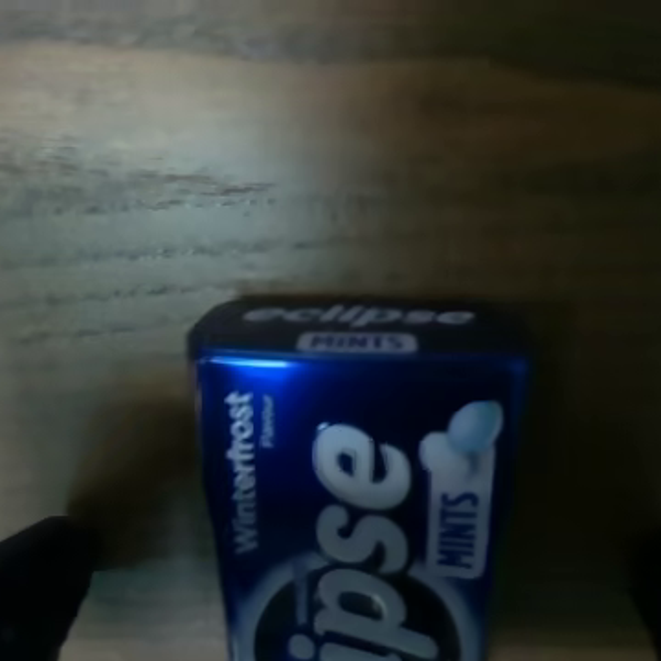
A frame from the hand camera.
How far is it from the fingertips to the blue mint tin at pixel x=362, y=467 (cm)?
About 3.8 cm from the blue mint tin at pixel x=362, y=467.
